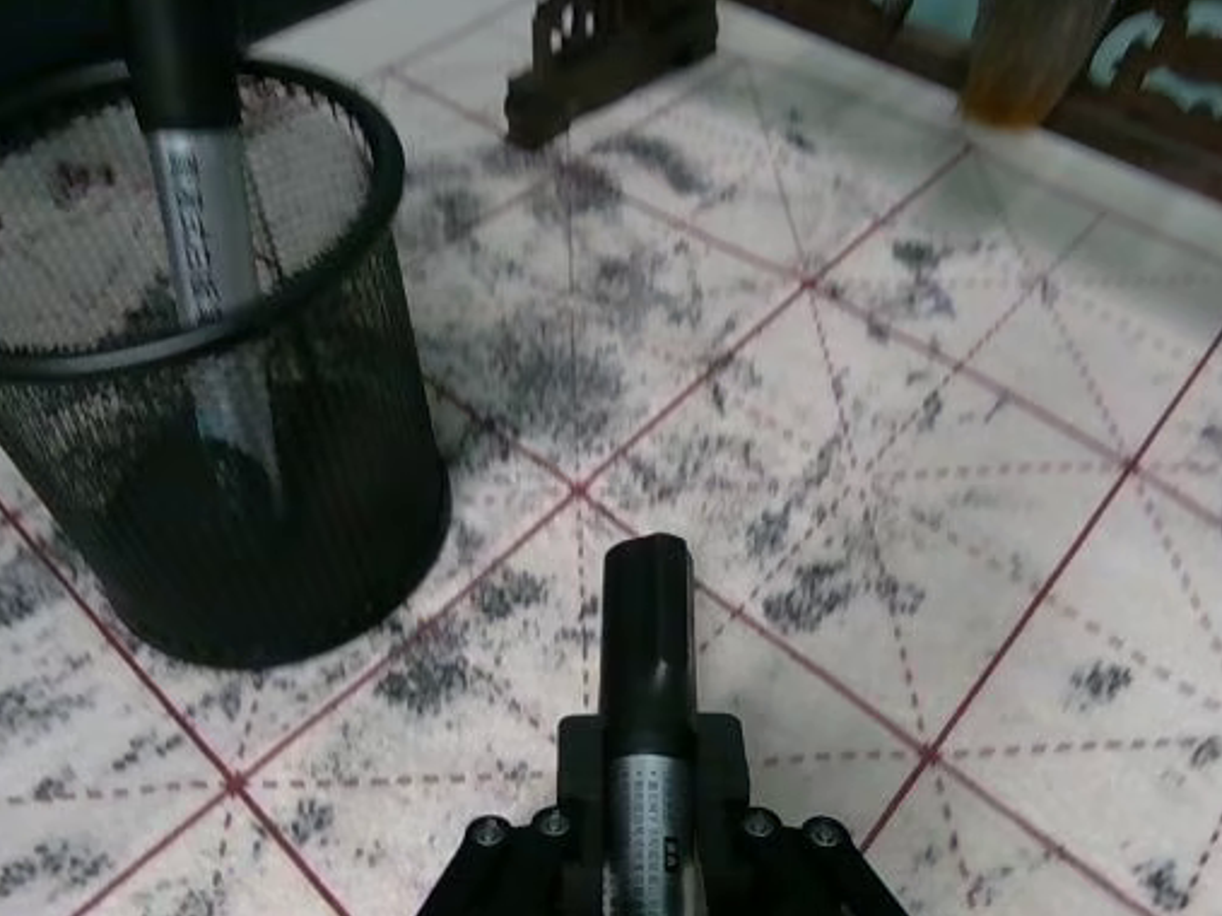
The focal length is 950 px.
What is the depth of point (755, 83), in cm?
35.9
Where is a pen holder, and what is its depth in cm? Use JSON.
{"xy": [8, 261], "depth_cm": 18.7}
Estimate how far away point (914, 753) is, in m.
0.20
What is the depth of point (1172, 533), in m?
0.23
